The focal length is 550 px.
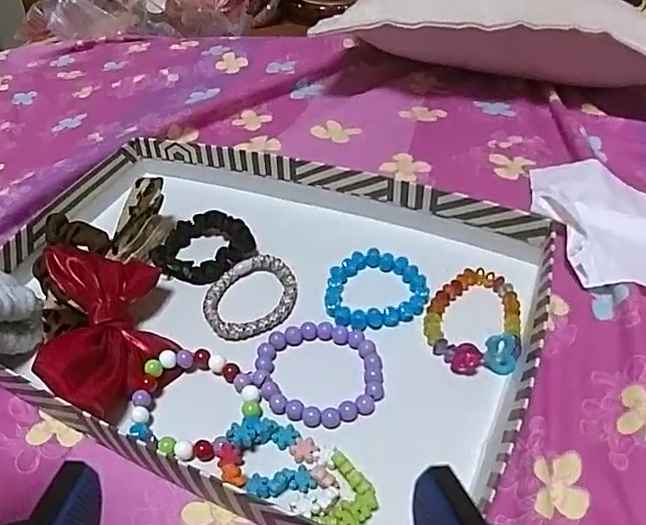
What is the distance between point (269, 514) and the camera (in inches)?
7.87

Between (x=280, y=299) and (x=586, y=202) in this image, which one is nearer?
(x=280, y=299)

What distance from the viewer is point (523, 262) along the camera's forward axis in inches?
13.48

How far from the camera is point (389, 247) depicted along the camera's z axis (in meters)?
0.359

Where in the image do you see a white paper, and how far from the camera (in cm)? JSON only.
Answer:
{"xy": [623, 226], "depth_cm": 34.5}

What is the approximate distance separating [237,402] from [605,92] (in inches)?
20.92

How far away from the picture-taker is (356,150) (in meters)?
0.460

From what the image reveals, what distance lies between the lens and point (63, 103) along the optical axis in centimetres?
61.1

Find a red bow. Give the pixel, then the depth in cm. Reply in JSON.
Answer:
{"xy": [98, 334], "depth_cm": 27.4}

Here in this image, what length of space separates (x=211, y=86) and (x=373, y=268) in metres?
0.364

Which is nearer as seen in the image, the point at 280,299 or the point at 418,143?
the point at 280,299

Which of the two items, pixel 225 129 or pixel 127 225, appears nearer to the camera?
pixel 127 225

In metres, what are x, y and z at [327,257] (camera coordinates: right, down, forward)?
(0.003, -0.003, 0.354)

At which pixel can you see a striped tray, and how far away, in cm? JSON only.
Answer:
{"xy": [314, 182], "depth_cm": 38.3}

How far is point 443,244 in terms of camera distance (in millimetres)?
359

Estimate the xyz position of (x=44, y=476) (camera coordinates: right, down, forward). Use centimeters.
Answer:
(-14.1, 10.8, 23.9)

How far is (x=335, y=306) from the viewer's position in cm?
31.4

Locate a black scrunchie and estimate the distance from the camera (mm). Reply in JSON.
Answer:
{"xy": [207, 244], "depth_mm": 371}

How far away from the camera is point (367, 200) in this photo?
373 mm

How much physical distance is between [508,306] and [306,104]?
1.026 ft

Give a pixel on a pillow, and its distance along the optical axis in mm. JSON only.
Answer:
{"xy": [511, 29], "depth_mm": 459}

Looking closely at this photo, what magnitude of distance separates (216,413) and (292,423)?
40 millimetres
